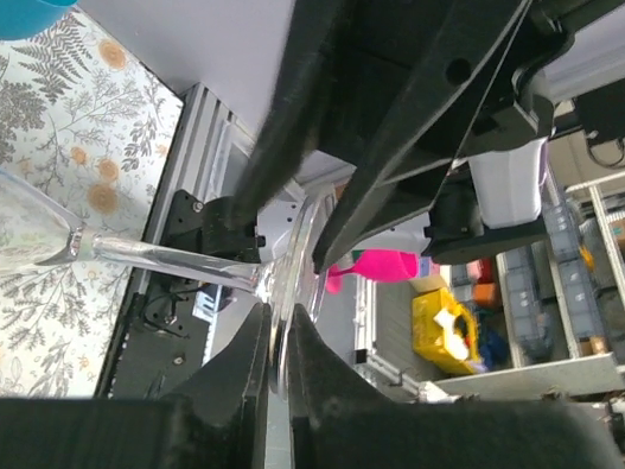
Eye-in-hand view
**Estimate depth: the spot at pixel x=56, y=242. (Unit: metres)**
0.153 m

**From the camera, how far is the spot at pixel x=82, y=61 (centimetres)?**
57.4 cm

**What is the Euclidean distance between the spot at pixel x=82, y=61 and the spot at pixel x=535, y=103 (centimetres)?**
53.1 cm

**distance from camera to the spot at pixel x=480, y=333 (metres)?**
4.251 m

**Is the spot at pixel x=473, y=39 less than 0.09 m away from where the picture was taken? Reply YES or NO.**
NO

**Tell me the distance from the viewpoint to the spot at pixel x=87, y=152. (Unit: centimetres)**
54.3 cm

